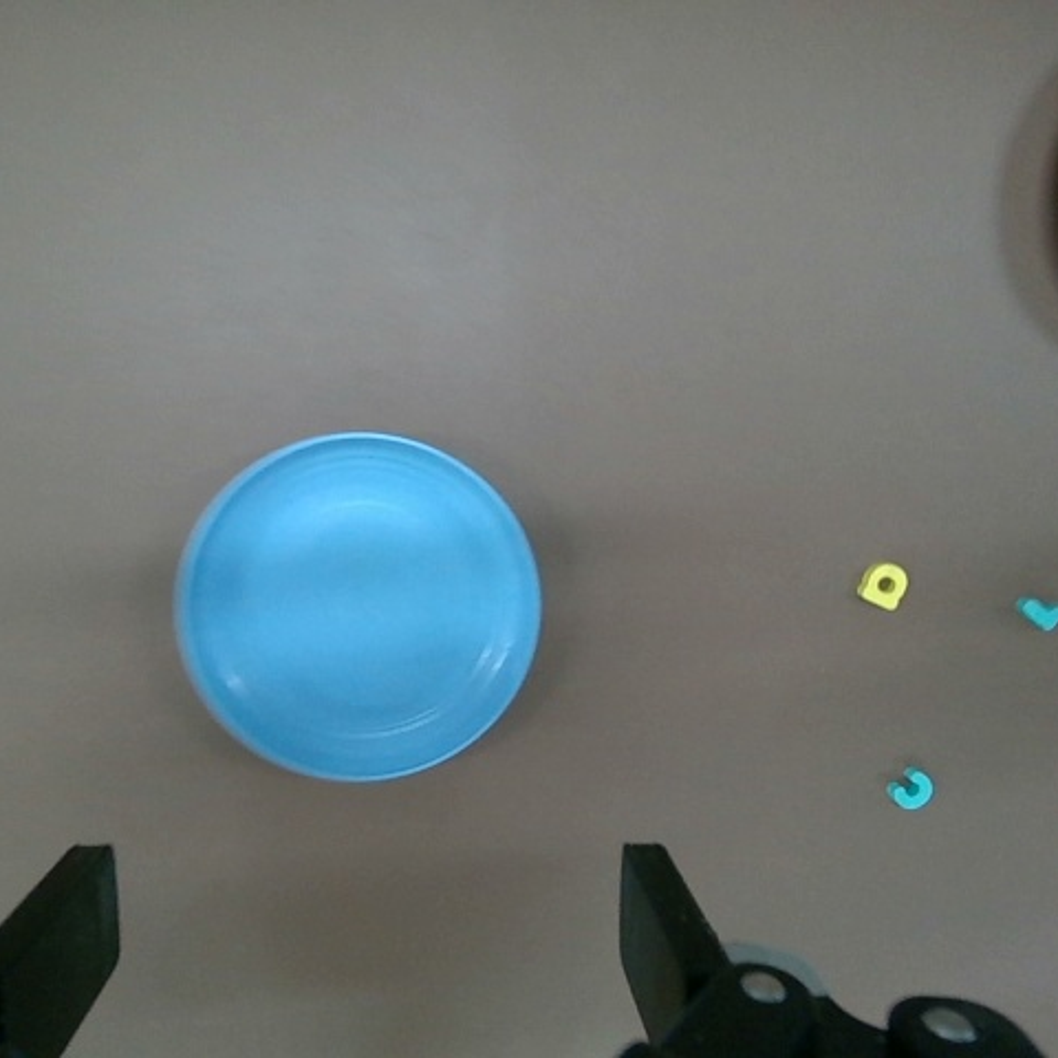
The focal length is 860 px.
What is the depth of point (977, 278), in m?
0.48
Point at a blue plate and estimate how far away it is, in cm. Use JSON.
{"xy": [358, 589], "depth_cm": 48.7}
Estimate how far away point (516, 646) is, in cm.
48.3
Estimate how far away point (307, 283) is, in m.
0.46
